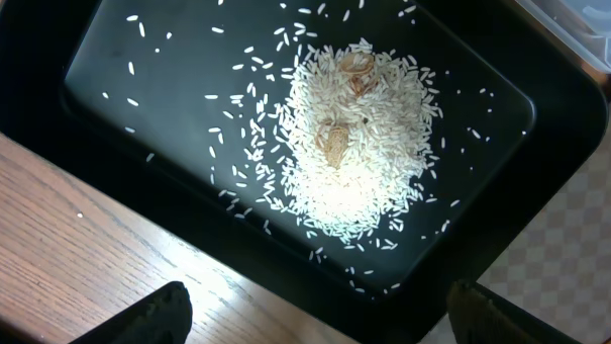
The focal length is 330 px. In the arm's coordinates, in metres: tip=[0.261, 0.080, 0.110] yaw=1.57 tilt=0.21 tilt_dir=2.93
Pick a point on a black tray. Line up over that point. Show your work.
Black tray: at (544, 123)
Where the gripper would land: (308, 189)
Gap right in the picture ≈ 0.144 m
Gap up in the picture ≈ 0.042 m
Picture right, in the arm's axes = (cos(yaw), sin(yaw)) = (cos(1.57), sin(1.57)) = (0.001, 1.000)
Picture up, in the arm's axes = (-sin(yaw), cos(yaw)) = (-1.000, 0.001)
Move = gap right × picture right + gap up × picture up = 0.144 × (0.001, 1.000) + 0.042 × (-1.000, 0.001) = (-0.042, 0.144) m
Goal = tip + move = (0.261, 0.080) + (-0.042, 0.144) = (0.219, 0.224) m
Distance to move = √((-0.042)² + 0.144²) = 0.150 m
Lined up before the move (within 0.02 m)? 0.150 ≥ 0.02, so no
